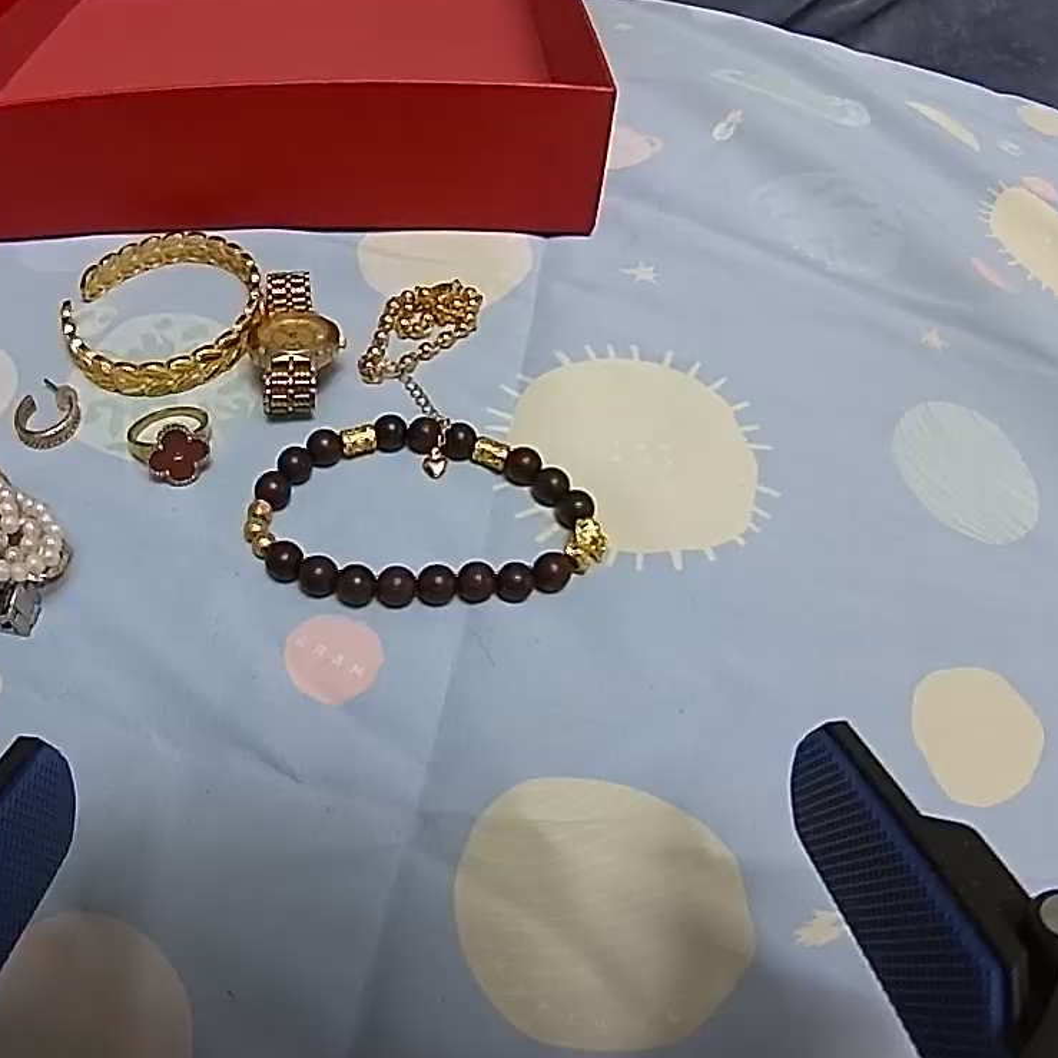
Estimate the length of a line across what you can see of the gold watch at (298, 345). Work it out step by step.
Actual span ≈ 2.2 cm
Edge pixels: (251, 345), (342, 345)
Apparent span = 342 − 251 = 91 px
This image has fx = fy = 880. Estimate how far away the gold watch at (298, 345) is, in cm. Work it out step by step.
Depth = focal length × actual span ÷ apparent span = 880 × 2.2 ÷ 91 = 21.3 cm
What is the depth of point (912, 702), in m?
0.162
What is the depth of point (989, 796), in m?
0.147
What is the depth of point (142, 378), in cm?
21.1
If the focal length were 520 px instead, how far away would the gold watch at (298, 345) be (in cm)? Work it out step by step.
Depth = focal length × actual span ÷ apparent span = 520 × 2.2 ÷ 91 = 12.6 cm
